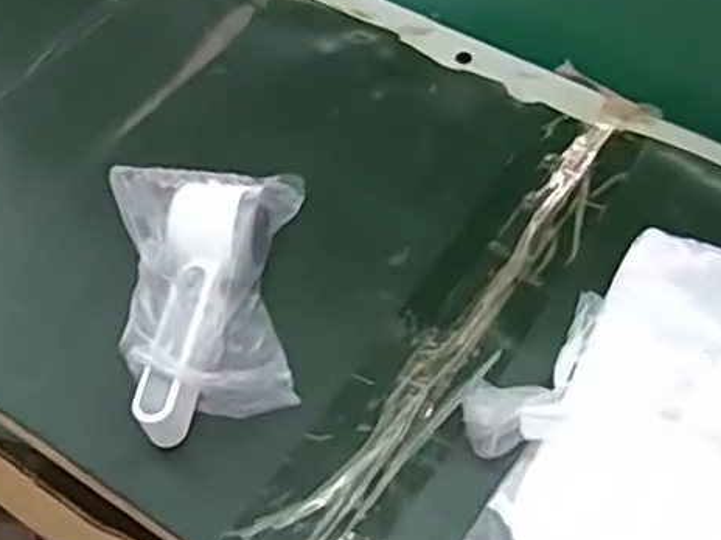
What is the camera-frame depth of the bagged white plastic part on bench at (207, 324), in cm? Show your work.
Opposite edges: (171, 169), (171, 449)
True span parallel to the image plane ≈ 17.1 cm
Span in pixels = 449 - 169 = 280 px
Focal length ≈ 870 px
Depth = focal length * true span / span in pixels = 870 * 17.1 / 280 = 53.1 cm
